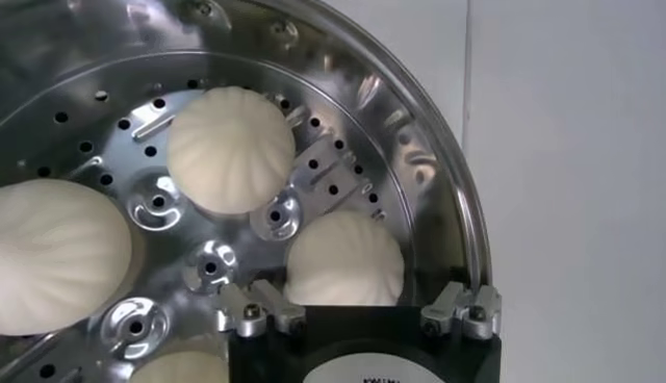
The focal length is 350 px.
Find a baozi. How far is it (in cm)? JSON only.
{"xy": [343, 265], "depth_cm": 19.6}
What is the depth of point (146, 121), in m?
0.216
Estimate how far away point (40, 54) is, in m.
0.183
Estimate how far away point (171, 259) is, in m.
0.207
